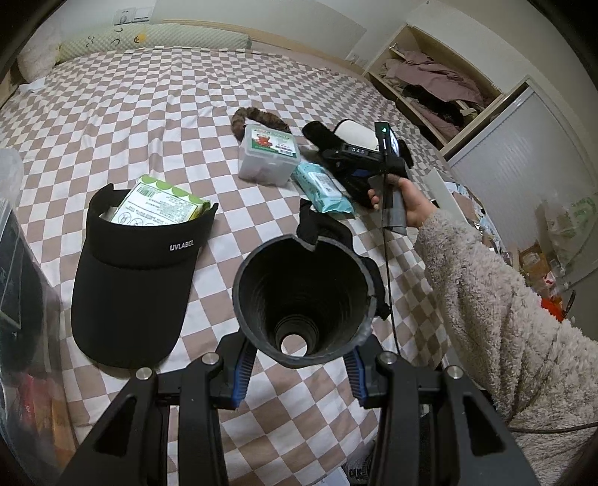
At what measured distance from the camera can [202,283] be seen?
0.275m

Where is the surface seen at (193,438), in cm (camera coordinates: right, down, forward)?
(-2.8, 4.9, 4.2)

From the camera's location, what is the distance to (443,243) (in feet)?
0.967

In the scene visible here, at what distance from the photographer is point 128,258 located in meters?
0.178

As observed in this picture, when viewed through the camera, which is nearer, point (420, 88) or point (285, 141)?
point (285, 141)

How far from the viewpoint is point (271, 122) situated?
1.573 ft

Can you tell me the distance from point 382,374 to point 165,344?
22.8 cm

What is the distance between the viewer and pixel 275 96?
1.916 ft

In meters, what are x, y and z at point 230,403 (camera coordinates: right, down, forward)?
(-0.023, 0.050, 0.063)

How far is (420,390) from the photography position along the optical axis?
2.36 inches

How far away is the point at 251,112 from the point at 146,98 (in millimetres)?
274

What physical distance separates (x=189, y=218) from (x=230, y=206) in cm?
11.1

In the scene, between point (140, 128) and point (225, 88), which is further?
point (225, 88)

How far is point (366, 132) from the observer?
483 mm

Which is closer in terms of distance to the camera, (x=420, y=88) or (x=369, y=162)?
(x=369, y=162)

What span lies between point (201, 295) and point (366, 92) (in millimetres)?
1344

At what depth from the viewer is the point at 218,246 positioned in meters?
0.307

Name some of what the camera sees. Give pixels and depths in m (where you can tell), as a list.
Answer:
- brown furry scrunchie (258, 116): 0.475 m
- green packet (161, 204): 0.236 m
- open wooden wardrobe (441, 90): 0.856 m
- black ribbed cone-shaped cup (303, 295)
